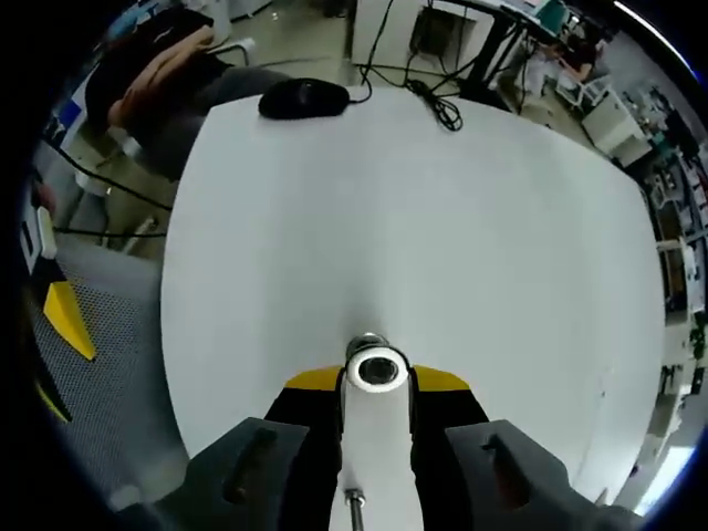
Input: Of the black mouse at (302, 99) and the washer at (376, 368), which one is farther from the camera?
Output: The black mouse, it's more distant.
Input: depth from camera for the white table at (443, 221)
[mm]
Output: I'd estimate 220 mm.
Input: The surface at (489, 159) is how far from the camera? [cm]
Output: It's 25.0 cm away.
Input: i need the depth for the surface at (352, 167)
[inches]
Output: The depth is 8.8 in.
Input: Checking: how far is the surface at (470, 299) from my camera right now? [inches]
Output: Its depth is about 8.1 in.
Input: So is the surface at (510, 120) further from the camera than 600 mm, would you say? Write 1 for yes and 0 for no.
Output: 0
